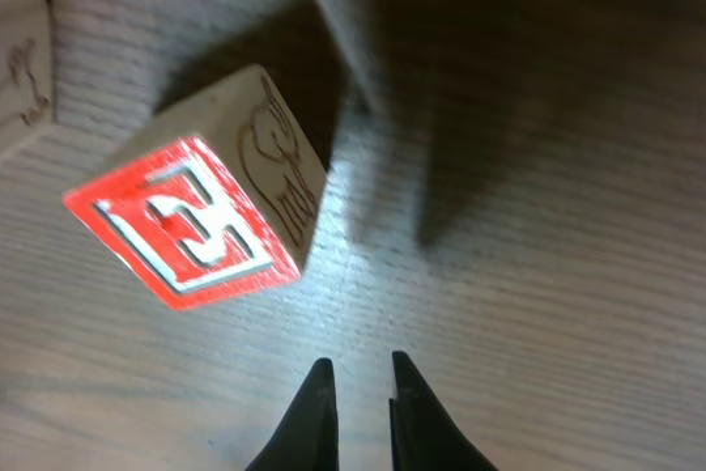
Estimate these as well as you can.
the cube located at (201, 208) left-right offset from the jaws:
left 2.2 cm
hand-cam up/down offset from the gripper axis to the cube located at (201, 208):
up 4.8 cm
